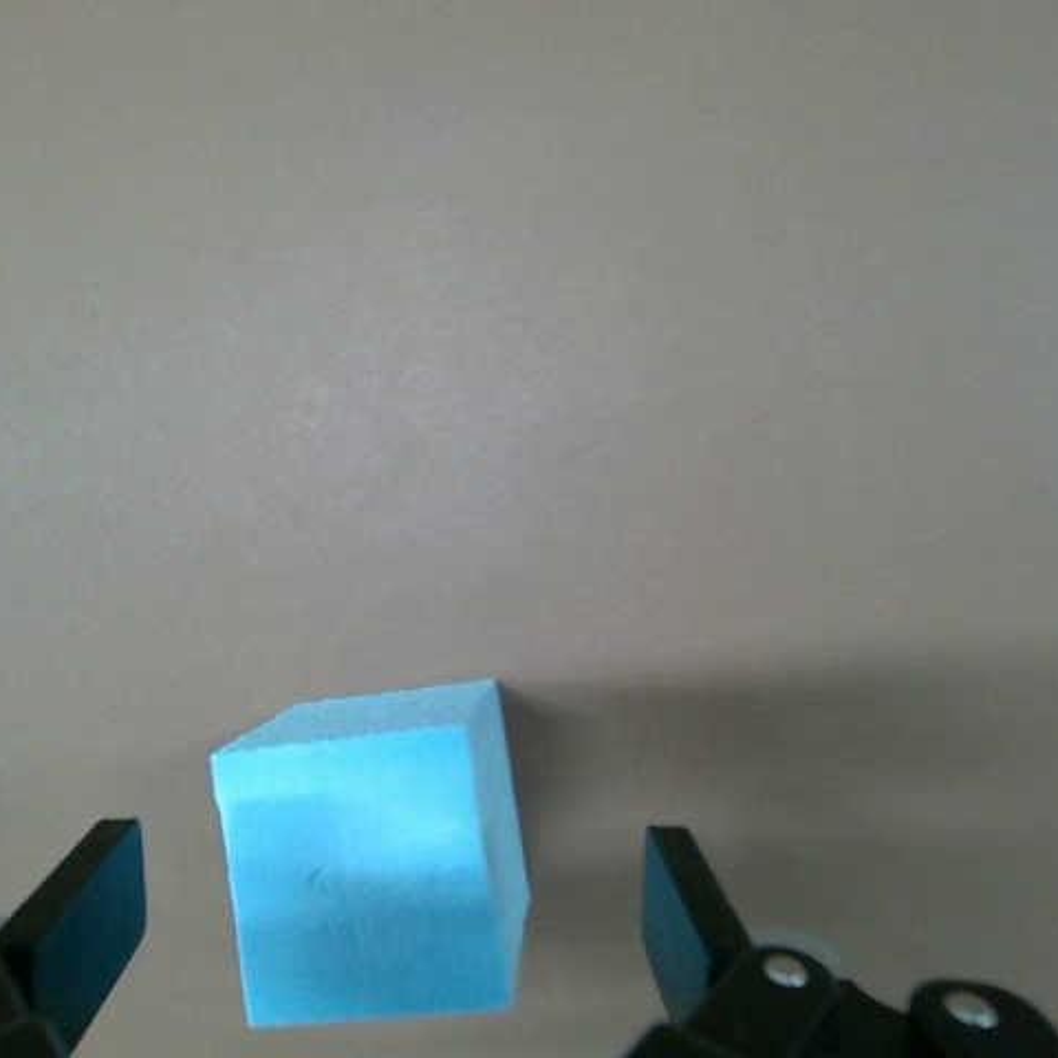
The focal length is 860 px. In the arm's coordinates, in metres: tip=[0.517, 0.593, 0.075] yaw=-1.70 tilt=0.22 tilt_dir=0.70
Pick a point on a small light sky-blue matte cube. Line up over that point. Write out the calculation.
Small light sky-blue matte cube: at (371, 827)
Spot straight below the gripper: (417, 818)
Error right in the picture ≈ -0.010 m
Error up in the picture ≈ -0.002 m
Picture right, in the arm's axes = (cos(yaw), sin(yaw)) = (cos(-1.70), sin(-1.70)) = (-0.129, -0.992)
Picture up, in the arm's axes = (-sin(yaw), cos(yaw)) = (0.992, -0.129)
Move = error right · picture right + error up · picture up = -0.010 · (-0.129, -0.992) + (-0.002) · (0.992, -0.129) = (-0.001, 0.010) m
New position = tip + move = (0.517, 0.593) + (-0.001, 0.010) = (0.516, 0.603) m
Distance to move = √((-0.001)² + 0.010²) = 0.010 m
Lined up already (within 0.02 m)? 0.010 < 0.02, so yes
